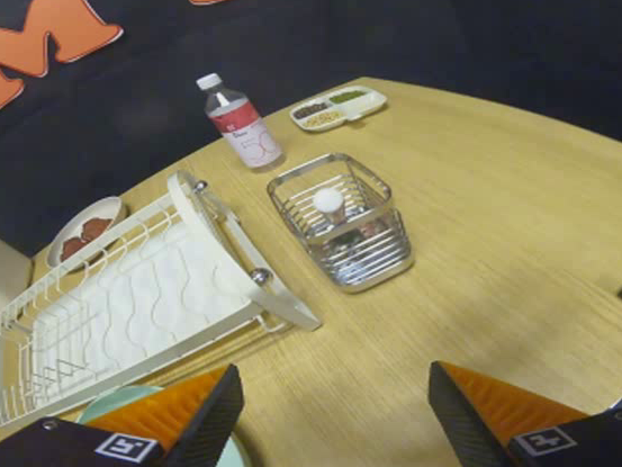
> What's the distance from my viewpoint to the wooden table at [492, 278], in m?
about 0.288 meters
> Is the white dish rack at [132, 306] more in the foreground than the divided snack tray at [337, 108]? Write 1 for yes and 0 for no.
1
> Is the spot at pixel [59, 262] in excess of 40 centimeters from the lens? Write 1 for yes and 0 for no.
1
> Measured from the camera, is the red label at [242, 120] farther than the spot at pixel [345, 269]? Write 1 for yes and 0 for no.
1
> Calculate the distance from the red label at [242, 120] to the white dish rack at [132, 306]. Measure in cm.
about 30.3 centimeters
